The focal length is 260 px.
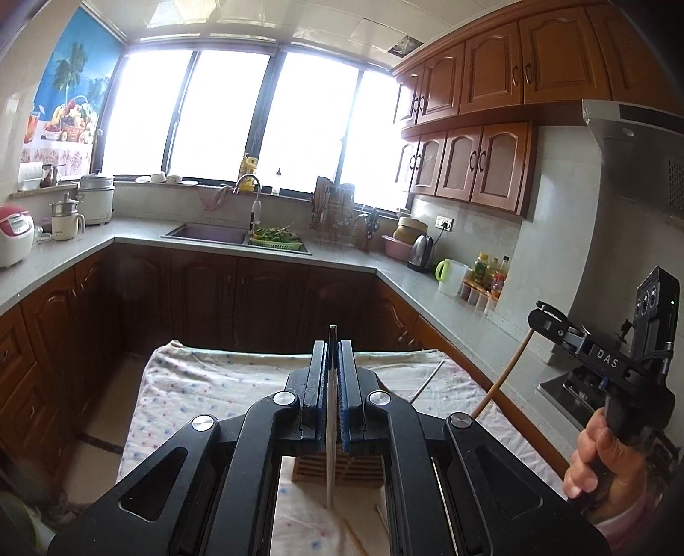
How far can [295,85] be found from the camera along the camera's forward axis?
5.176 ft

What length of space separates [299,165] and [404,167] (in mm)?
759

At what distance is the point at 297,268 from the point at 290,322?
0.990 feet

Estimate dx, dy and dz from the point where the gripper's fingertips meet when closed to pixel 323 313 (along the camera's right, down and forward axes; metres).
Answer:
(-0.031, 0.141, 1.281)

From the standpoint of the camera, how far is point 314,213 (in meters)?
1.594

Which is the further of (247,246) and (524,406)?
(247,246)

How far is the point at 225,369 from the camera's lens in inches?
19.94

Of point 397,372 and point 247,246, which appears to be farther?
point 247,246

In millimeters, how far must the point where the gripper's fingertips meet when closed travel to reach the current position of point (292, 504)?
305

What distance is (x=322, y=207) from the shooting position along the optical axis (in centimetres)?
158.6

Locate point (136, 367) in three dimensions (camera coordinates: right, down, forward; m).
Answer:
(-1.121, 0.505, 1.176)

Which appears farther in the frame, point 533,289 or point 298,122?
point 298,122

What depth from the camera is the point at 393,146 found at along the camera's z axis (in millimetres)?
1843

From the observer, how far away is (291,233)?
1517 millimetres

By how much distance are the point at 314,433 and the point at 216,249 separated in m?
1.226

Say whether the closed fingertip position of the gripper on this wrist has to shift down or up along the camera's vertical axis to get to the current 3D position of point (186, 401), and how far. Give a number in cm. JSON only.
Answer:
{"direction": "down", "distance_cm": 18.3}

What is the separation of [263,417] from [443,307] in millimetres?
1064

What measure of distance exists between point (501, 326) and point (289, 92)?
200.0 cm

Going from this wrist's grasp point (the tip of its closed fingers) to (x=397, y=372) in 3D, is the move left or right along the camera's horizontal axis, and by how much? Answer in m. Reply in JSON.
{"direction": "right", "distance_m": 0.172}

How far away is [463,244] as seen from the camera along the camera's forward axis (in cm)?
147.0

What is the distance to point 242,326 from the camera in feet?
4.391

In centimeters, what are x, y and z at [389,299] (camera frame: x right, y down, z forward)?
(28.3, 8.6, 122.1)

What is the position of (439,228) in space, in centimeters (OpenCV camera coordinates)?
(77.0, -36.8, 171.2)

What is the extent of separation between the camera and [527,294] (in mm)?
799

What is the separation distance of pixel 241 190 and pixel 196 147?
0.580 m

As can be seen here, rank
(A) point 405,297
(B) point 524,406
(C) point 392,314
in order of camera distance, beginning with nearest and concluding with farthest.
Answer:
(B) point 524,406
(A) point 405,297
(C) point 392,314

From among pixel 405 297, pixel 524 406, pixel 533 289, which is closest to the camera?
pixel 524 406
